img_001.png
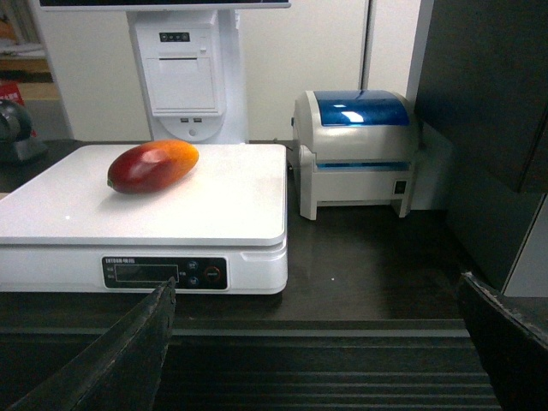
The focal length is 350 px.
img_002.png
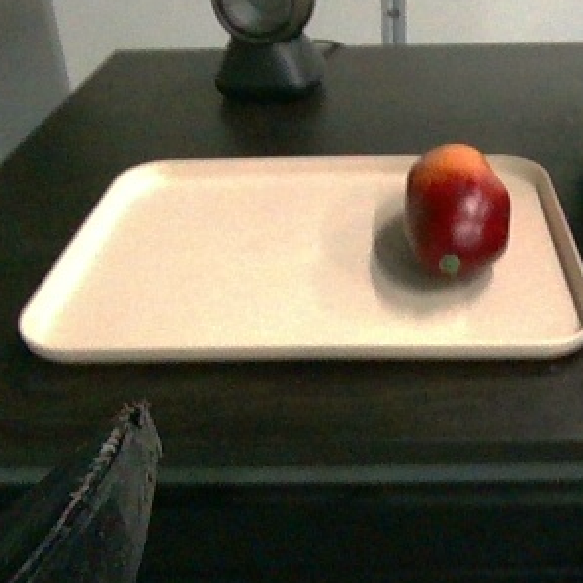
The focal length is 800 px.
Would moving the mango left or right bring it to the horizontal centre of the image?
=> left
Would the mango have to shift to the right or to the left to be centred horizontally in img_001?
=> right
